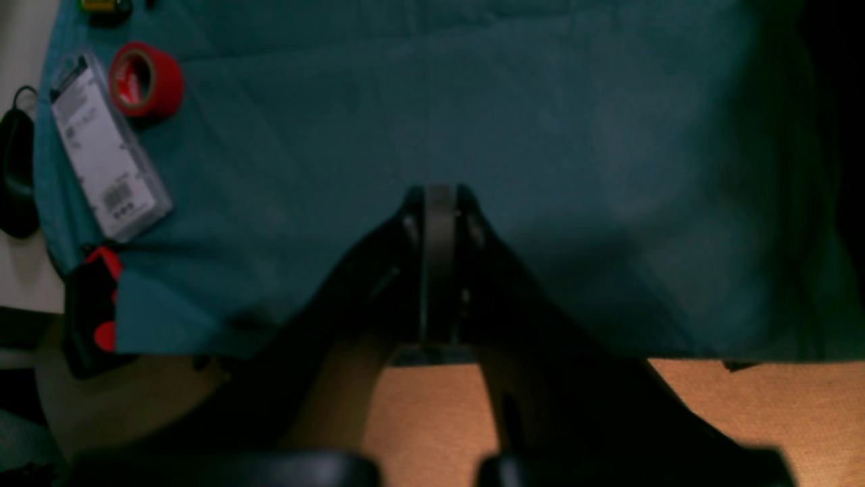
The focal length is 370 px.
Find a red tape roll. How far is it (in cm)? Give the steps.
Position in the image: (145, 76)
Edges: (109, 76), (182, 85)
Size in the image = √((182 − 109)² + (85 − 76)²) = 74 px
Physical size ≈ 4.9 cm
Distance from the camera = focal length × physical size ÷ size in the image = 370 × 4.9 ÷ 74 = 24.5 cm
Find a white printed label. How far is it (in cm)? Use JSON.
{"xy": [115, 188], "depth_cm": 24.3}
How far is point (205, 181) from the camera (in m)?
0.245
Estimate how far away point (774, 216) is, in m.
0.157
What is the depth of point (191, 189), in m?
0.249
